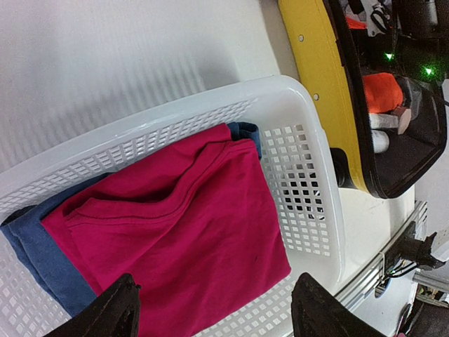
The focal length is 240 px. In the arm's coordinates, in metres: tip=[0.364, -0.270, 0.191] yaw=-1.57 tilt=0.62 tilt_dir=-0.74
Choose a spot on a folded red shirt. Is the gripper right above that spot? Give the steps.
Folded red shirt: pixel (176, 225)
Where the gripper would land: (156, 222)
Error right in the picture: about 0.022 m
Error up in the picture: about -0.005 m
Picture right, in the arm's axes = (cos(yaw), sin(yaw)) = (cos(-1.57), sin(-1.57)) = (0.001, -1.000)
Picture up, in the arm's axes = (-sin(yaw), cos(yaw)) = (1.000, 0.001)
Move = error right * picture right + error up * picture up = 0.022 * (0.001, -1.000) + (-0.005) * (1.000, 0.001) = (-0.005, -0.022) m
Target = tip + move = (0.364, -0.270) + (-0.005, -0.022) = (0.359, -0.292) m
Distance to move = sqrt((-0.005)^2 + (-0.022)^2) = 0.023 m
Lined up (within 0.02 m)? 0.023 >= 0.02, so no
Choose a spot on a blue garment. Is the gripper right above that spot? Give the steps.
Blue garment: pixel (42, 253)
Where the gripper would land: (156, 222)
Error right in the picture: about -0.112 m
Error up in the picture: about -0.029 m
Picture right, in the arm's axes = (cos(yaw), sin(yaw)) = (cos(-1.57), sin(-1.57)) = (0.001, -1.000)
Picture up, in the arm's axes = (-sin(yaw), cos(yaw)) = (1.000, 0.001)
Move = error right * picture right + error up * picture up = -0.112 * (0.001, -1.000) + (-0.029) * (1.000, 0.001) = (-0.029, 0.112) m
Target = tip + move = (0.364, -0.270) + (-0.029, 0.112) = (0.335, -0.158) m
Distance to move = sqrt((-0.029)^2 + 0.112^2) = 0.116 m
Lined up (within 0.02 m)? 0.116 >= 0.02, so no
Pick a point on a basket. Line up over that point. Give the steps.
Basket: pixel (309, 140)
Where the gripper would land: (156, 222)
Error right in the picture: about 0.140 m
Error up in the picture: about 0.078 m
Picture right, in the arm's axes = (cos(yaw), sin(yaw)) = (cos(-1.57), sin(-1.57)) = (0.001, -1.000)
Picture up, in the arm's axes = (-sin(yaw), cos(yaw)) = (1.000, 0.001)
Move = error right * picture right + error up * picture up = 0.140 * (0.001, -1.000) + 0.078 * (1.000, 0.001) = (0.078, -0.140) m
Target = tip + move = (0.364, -0.270) + (0.078, -0.140) = (0.442, -0.410) m
Distance to move = sqrt(0.078^2 + (-0.140)^2) = 0.160 m
Lined up already (within 0.02 m)? 0.160 >= 0.02, so no
